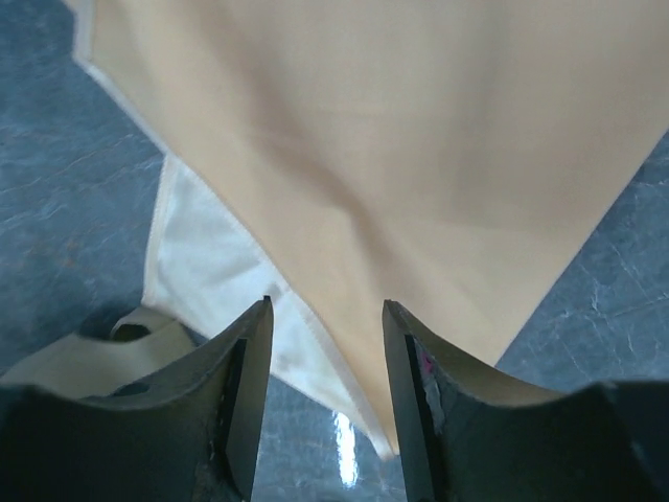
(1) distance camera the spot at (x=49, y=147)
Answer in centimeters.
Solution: 24.1 cm
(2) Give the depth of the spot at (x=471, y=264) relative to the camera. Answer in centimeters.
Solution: 19.7 cm
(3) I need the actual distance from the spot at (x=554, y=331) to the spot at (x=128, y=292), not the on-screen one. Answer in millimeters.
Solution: 257 mm
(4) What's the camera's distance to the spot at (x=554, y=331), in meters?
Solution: 0.199 m
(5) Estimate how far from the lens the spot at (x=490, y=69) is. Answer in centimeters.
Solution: 16.1 cm
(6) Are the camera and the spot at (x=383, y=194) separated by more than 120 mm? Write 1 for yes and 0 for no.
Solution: 1
